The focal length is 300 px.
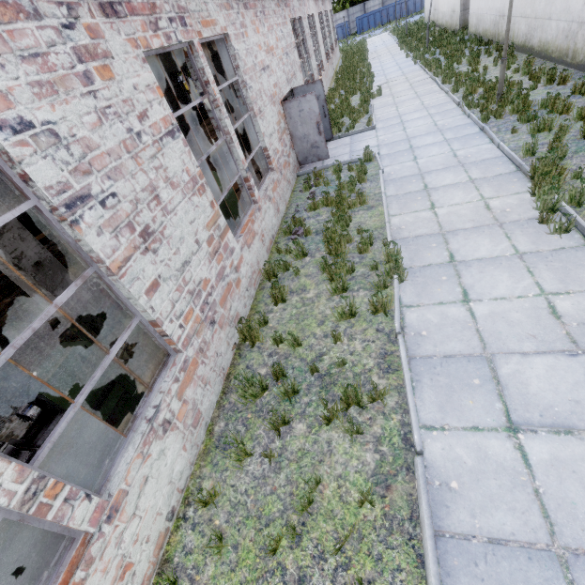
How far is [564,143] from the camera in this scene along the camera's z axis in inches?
285

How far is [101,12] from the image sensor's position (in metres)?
3.42

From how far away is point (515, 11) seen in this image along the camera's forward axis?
553 inches

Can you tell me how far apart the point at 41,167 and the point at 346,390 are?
3.89m

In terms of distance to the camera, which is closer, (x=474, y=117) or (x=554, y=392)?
(x=554, y=392)

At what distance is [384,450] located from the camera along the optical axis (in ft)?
11.7

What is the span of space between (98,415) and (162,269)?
2157 mm

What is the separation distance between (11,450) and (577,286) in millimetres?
7534

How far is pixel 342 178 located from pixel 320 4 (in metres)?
23.2

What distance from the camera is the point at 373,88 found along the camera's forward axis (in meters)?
17.6

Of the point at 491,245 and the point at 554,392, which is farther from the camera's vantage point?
the point at 491,245

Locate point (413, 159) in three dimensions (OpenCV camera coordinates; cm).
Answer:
(366, -404, 906)

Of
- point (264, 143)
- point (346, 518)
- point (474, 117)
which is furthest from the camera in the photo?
point (474, 117)

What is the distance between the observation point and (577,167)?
252 inches

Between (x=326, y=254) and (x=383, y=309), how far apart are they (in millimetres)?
2255

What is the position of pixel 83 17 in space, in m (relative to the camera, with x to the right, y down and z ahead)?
(-2.24, -2.95, 3.18)

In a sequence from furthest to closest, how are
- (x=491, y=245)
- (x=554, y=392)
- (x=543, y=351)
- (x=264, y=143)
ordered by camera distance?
(x=264, y=143), (x=491, y=245), (x=543, y=351), (x=554, y=392)

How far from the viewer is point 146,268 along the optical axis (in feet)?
12.1

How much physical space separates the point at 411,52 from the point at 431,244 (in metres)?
24.6

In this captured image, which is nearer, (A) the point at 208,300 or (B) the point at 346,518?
(B) the point at 346,518

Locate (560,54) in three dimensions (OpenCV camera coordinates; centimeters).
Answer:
(1003, -891, 1118)

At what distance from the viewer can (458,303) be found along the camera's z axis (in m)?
4.76

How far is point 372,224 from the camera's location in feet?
23.3
